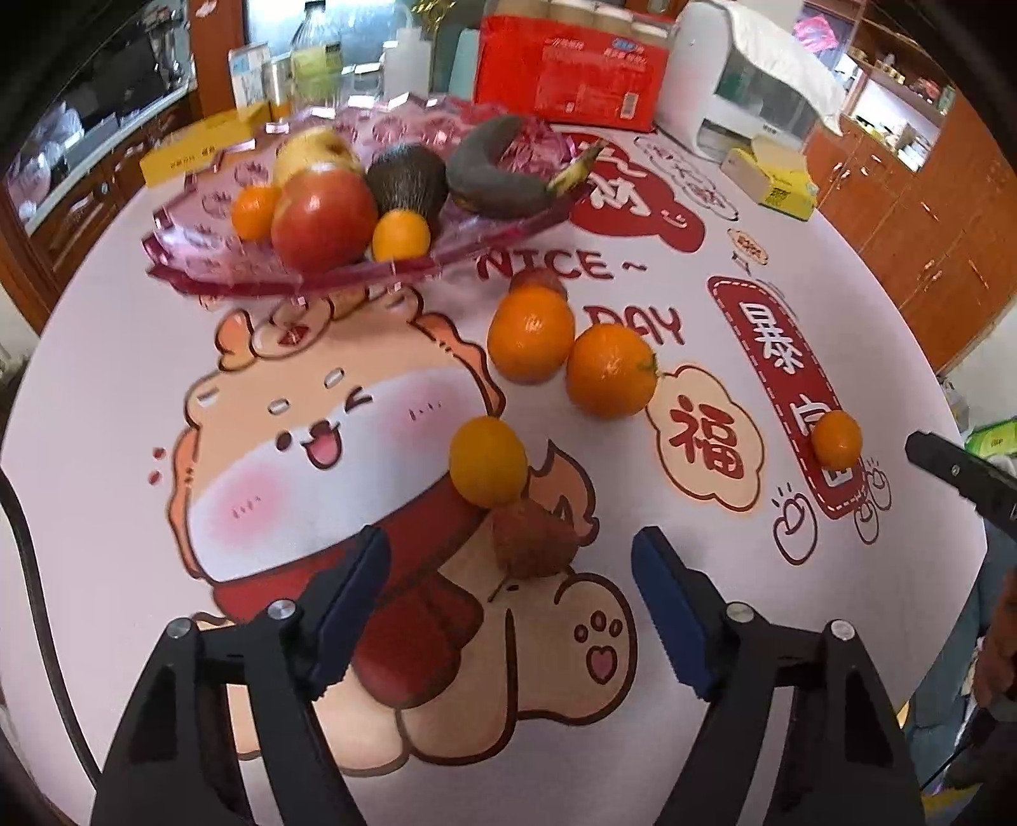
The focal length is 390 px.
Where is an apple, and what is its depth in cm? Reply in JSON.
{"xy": [324, 219], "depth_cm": 16.2}
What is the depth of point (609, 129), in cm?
42.3
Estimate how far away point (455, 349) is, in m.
0.198
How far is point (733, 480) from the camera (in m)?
0.185
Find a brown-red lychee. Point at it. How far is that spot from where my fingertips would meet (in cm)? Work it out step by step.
Where the fingertips would meet: at (505, 533), depth ~ 13.1 cm
Brown-red lychee: at (531, 539), depth ~ 13.3 cm
Ahead = object depth - fingertip depth = 13.3 - 13.1 = 0.2 cm
Right of the fingertips ~ 0.9 cm
Down from the fingertips ~ 0.3 cm
Total distance = sqrt(ahead**2 + right**2 + down**2) = sqrt(0.2**2 + 0.9**2 + 0.3**2) = 1.0 cm
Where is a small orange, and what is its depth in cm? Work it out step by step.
Pixel: (487, 460)
Edge pixels: (450, 473), (525, 451)
Size in the image = sqrt((525 - 450)**2 + (473 - 451)**2) = 78 px
Real size ~ 3.0 cm
Depth = focal length * real size / size in the image = 390 * 3.0 / 78 = 15.0 cm
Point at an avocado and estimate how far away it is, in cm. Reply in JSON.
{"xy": [407, 181], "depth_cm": 19.4}
